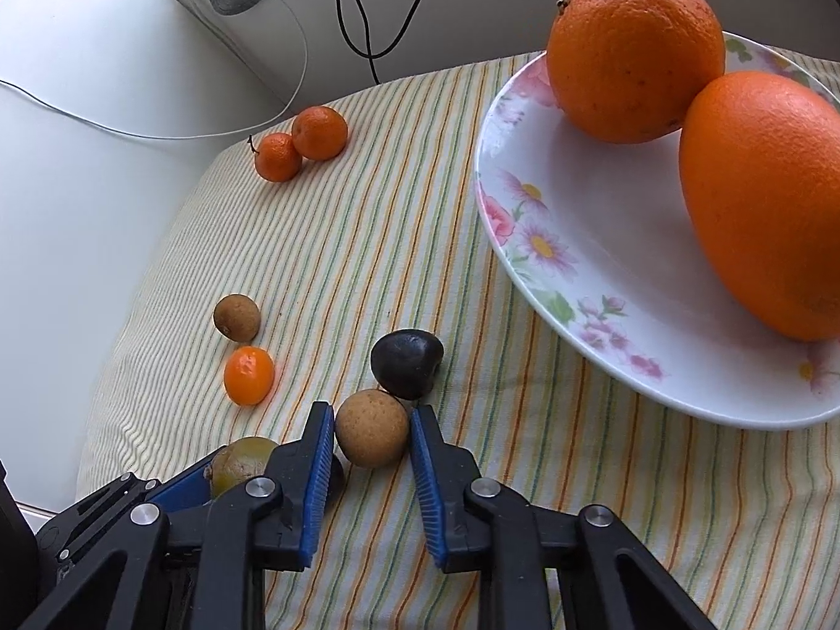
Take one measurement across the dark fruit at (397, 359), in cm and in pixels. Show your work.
Real size ≈ 2.3 cm
Opposite edges: (371, 349), (435, 374)
Apparent size = √((435 − 371)² + (374 − 349)²) = 69 px
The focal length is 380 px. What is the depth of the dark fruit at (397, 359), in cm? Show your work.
Depth = focal length × real size / apparent size = 380 × 2.3 / 69 = 12.7 cm
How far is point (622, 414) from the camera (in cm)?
9.1
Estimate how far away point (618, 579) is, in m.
0.047
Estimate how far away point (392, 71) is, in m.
0.375
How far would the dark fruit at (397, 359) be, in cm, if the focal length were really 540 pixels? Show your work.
Depth = focal length × real size / apparent size = 540 × 2.3 / 69 = 18.0 cm
